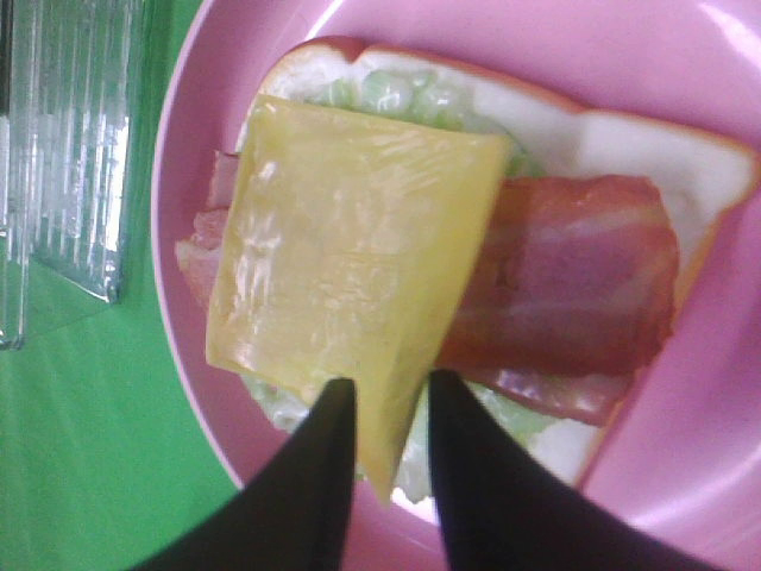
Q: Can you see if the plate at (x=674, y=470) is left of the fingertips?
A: No
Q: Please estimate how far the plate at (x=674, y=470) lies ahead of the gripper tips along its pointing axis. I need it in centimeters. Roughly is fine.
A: Approximately 2 centimeters
